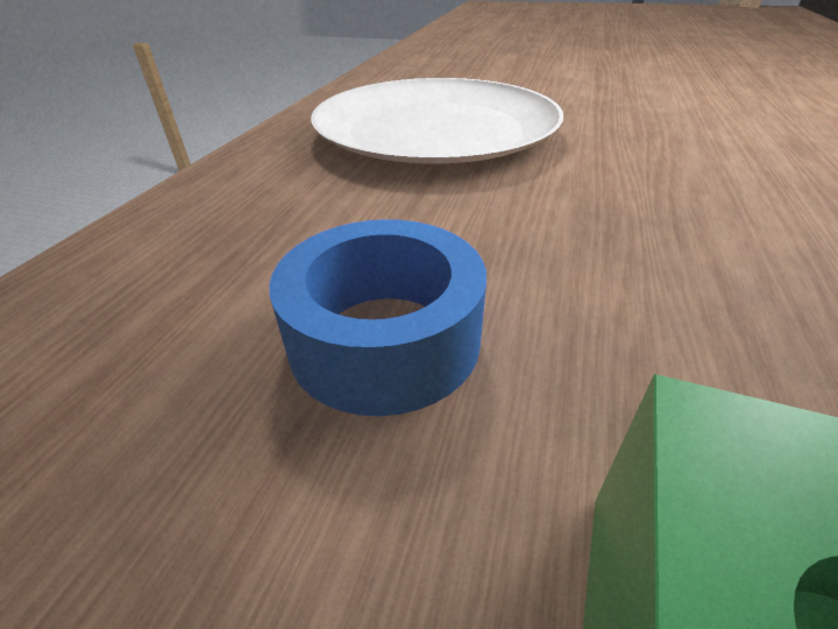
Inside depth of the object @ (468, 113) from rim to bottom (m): 0.020
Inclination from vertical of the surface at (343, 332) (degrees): 90
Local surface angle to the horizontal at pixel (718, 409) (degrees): 0
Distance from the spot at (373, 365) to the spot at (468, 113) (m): 0.461
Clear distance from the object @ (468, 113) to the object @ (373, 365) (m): 0.154
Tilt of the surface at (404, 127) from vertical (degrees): 90
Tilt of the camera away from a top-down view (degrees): 50
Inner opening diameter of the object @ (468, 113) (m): 0.271
